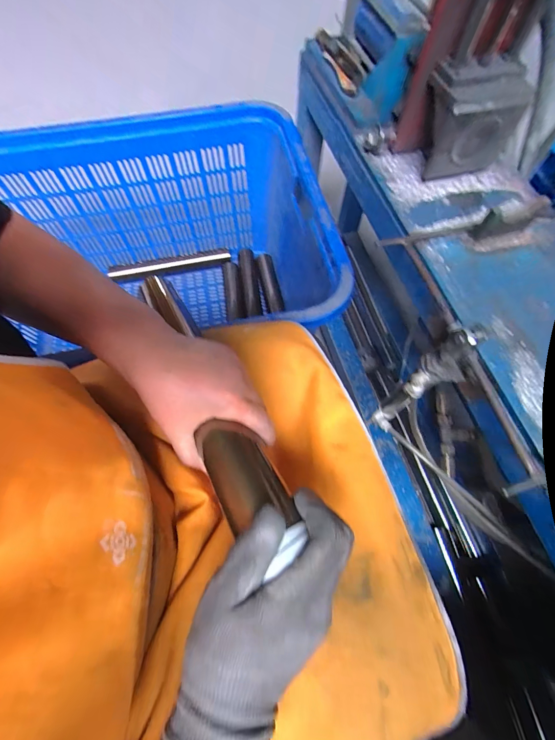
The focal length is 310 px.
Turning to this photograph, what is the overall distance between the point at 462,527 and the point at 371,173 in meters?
0.693

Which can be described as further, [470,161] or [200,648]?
[470,161]

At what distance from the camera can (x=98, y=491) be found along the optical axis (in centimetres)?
19.8

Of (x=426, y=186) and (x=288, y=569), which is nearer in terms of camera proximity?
(x=288, y=569)

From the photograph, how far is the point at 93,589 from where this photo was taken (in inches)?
7.14

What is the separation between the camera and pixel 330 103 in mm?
526

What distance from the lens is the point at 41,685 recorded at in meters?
0.144

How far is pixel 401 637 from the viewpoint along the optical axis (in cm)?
22.7

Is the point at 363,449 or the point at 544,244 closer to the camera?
the point at 363,449

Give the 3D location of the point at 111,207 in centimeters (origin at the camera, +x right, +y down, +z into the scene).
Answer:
(-43.1, -42.3, 81.5)

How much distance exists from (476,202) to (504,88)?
0.115 metres

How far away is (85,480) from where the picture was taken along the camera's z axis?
0.187 meters

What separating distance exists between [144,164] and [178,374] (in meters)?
0.736

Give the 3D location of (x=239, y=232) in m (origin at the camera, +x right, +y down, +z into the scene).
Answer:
(-0.119, -0.430, 0.977)

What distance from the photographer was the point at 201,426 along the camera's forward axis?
0.264 m

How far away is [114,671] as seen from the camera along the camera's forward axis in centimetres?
17.8

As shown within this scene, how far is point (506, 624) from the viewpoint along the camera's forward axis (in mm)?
640

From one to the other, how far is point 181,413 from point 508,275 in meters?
0.394

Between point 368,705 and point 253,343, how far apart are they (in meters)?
0.315

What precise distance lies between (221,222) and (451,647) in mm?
992

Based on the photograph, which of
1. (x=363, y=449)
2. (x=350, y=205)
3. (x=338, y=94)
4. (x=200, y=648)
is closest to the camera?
(x=200, y=648)

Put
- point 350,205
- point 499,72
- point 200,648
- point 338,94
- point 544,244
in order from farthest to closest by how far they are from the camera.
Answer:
1. point 350,205
2. point 338,94
3. point 544,244
4. point 499,72
5. point 200,648

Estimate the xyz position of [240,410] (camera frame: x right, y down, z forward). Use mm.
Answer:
(-31, 34, 259)
